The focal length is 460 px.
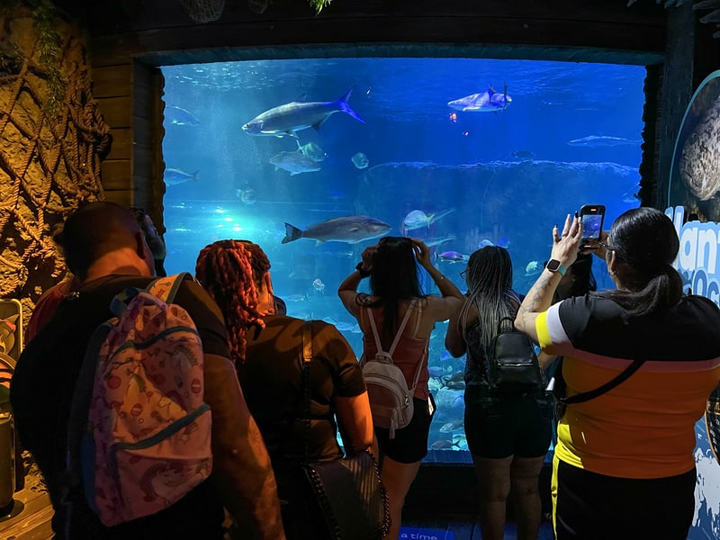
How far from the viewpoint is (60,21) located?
11.6ft

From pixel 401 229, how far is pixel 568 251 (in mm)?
10324

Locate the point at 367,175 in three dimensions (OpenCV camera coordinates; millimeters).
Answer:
(346, -4298, 21016)

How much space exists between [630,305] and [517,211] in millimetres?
20091

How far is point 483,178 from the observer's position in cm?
2744

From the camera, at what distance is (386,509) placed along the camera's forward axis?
169 centimetres

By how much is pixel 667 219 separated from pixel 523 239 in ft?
66.4

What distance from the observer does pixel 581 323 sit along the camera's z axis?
155 cm

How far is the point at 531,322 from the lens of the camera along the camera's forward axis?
1711 millimetres

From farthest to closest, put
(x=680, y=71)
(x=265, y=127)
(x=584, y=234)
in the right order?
(x=265, y=127) > (x=680, y=71) > (x=584, y=234)

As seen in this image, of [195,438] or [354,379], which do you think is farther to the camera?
[354,379]

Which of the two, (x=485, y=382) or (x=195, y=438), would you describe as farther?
(x=485, y=382)

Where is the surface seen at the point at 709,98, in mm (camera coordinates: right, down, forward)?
(2095, -1027, 2781)

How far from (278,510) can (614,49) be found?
389 cm

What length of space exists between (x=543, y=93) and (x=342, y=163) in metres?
12.3

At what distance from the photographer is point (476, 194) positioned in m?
27.8

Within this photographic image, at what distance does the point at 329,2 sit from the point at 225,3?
2.77 ft

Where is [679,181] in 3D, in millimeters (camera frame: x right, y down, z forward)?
(2128, -590, 3088)

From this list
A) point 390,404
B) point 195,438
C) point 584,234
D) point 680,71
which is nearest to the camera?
point 195,438

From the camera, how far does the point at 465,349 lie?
2.68m

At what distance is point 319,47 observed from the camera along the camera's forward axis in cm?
361

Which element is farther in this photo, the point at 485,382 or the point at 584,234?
the point at 485,382

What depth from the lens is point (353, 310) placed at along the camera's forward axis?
2.63m
